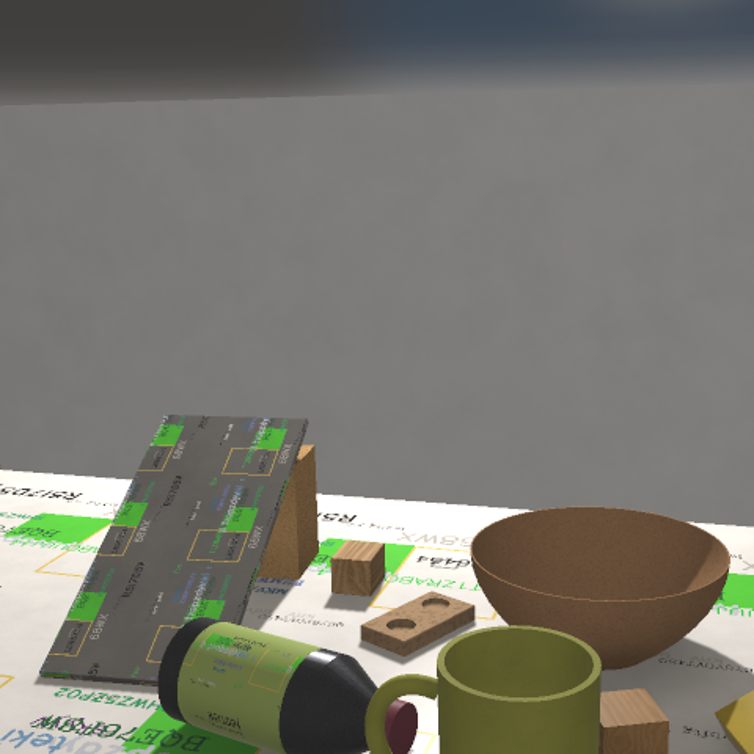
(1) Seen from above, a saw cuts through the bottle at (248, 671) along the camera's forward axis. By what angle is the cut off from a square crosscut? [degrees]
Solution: 33°
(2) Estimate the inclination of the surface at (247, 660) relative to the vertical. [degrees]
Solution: 58°
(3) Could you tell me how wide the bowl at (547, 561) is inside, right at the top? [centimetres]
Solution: 16.5 centimetres
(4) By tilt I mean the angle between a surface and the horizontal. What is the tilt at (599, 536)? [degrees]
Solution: 66°
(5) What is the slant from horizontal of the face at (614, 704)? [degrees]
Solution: 0°
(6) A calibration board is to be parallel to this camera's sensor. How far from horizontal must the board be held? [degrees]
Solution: 78°
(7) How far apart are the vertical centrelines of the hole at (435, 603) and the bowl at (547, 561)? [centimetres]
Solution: 11.6 centimetres
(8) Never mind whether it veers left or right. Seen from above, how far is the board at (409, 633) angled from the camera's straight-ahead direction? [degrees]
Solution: 44°
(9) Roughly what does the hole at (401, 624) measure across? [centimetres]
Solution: 2.0 centimetres
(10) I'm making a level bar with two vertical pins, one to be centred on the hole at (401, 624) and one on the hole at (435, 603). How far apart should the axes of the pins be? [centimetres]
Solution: 4.1 centimetres
